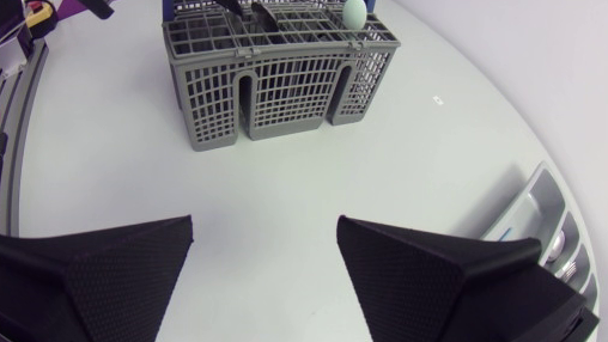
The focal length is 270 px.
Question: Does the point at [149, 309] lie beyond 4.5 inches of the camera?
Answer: no

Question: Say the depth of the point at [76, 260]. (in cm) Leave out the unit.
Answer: 3.5

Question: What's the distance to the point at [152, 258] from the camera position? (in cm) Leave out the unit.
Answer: 6.6

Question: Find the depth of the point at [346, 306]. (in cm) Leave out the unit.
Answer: 21.8

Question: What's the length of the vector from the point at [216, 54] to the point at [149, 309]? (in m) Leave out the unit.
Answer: 0.173

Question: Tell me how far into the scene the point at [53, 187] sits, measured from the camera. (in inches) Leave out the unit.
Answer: 8.1

